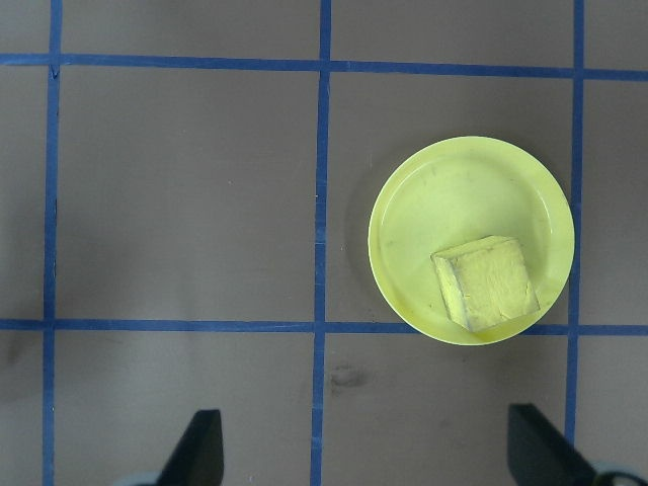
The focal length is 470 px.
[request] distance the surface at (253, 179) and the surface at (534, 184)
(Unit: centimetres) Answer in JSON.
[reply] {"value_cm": 25}
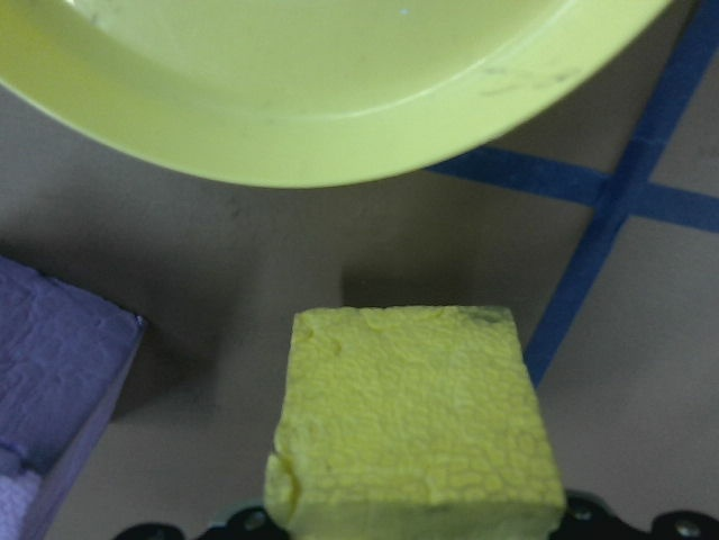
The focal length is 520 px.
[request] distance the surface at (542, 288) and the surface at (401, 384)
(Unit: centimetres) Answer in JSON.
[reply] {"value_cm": 7}
